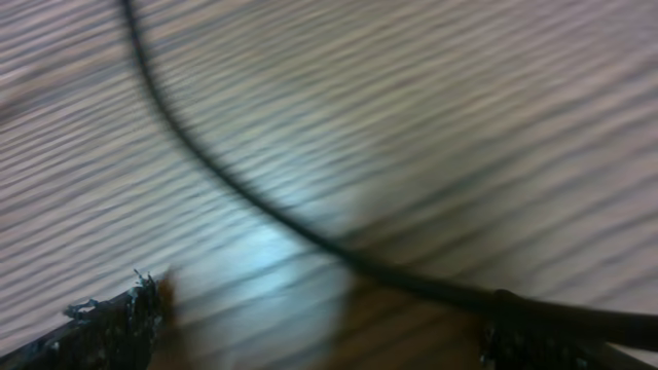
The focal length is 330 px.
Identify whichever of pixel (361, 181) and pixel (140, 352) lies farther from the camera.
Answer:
pixel (361, 181)
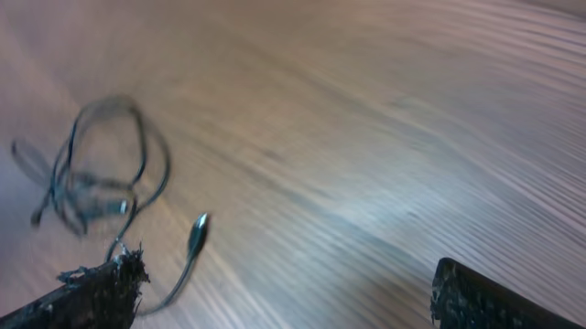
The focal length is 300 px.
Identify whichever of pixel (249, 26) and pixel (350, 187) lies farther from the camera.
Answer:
pixel (249, 26)
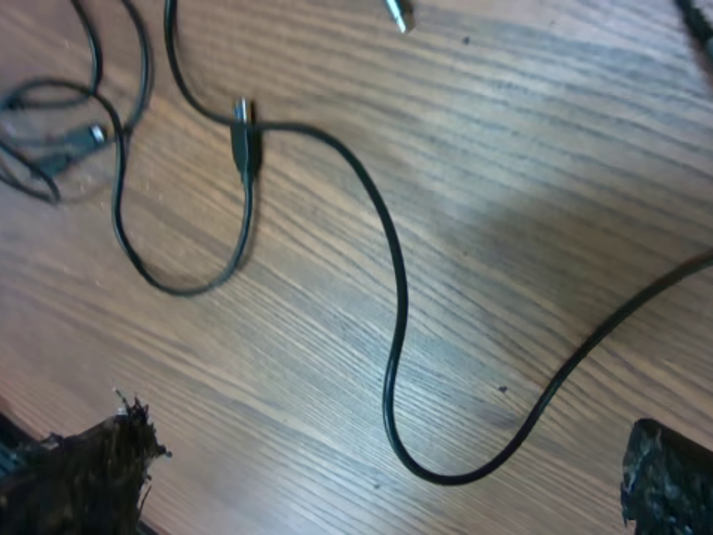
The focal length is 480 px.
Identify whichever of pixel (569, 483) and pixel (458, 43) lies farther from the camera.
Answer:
pixel (569, 483)
